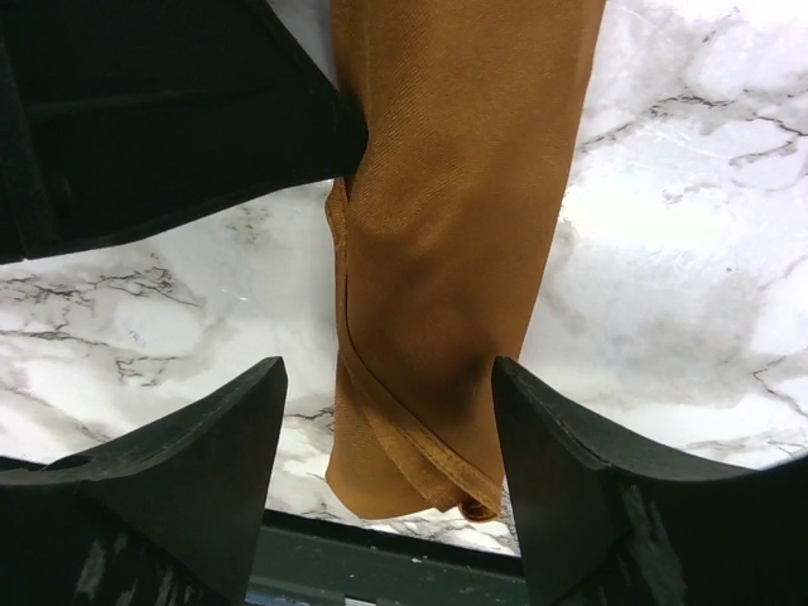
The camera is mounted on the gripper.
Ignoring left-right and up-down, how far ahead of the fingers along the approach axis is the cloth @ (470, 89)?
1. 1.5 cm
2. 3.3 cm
2.
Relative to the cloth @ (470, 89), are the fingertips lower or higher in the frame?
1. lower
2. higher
1.
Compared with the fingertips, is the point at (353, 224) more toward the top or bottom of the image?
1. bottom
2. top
2.
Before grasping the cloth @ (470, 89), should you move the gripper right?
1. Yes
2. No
1.
